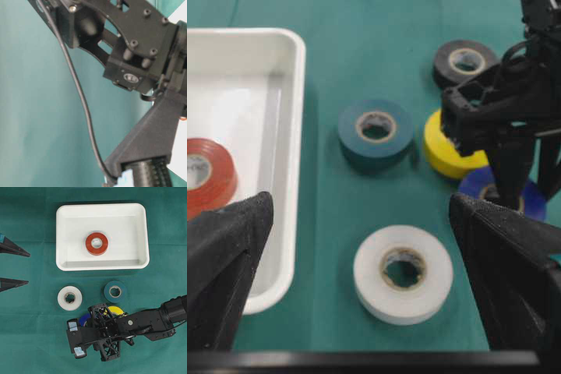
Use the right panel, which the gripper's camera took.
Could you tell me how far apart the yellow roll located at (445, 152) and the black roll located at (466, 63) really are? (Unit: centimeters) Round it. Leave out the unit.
13
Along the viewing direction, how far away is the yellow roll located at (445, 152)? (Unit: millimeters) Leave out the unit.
451
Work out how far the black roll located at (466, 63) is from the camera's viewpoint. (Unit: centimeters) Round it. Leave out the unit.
53
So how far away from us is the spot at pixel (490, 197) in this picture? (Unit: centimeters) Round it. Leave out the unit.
43
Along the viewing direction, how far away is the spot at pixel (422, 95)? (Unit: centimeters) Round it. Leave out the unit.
51
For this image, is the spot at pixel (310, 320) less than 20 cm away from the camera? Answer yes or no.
no
